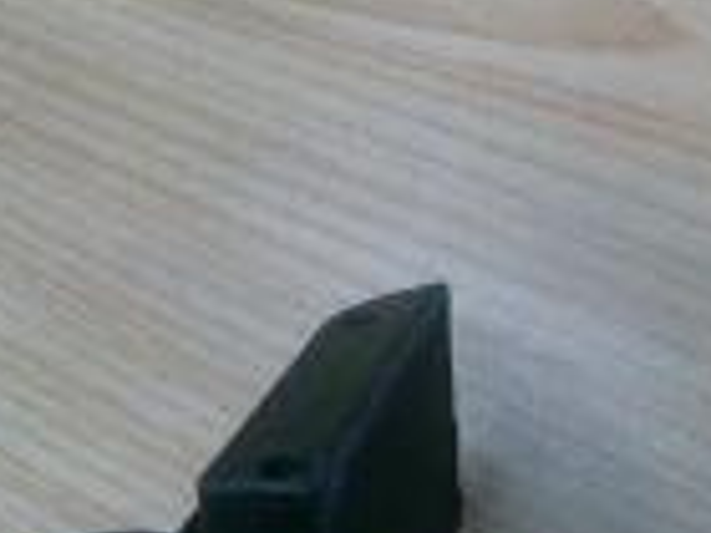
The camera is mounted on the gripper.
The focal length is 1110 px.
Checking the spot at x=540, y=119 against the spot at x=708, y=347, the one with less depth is the spot at x=708, y=347.
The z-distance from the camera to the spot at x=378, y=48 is 144 millimeters.
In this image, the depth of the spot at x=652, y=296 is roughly 116 millimeters.
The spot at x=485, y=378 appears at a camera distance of 116 millimeters.
